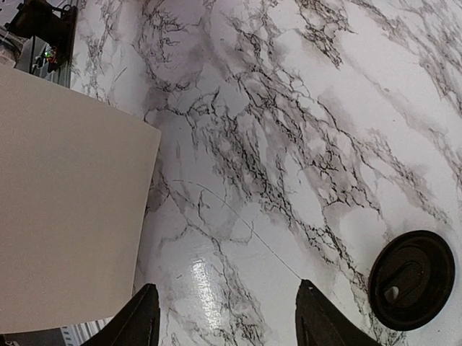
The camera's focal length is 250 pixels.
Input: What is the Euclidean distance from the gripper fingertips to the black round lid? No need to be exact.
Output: 189 millimetres
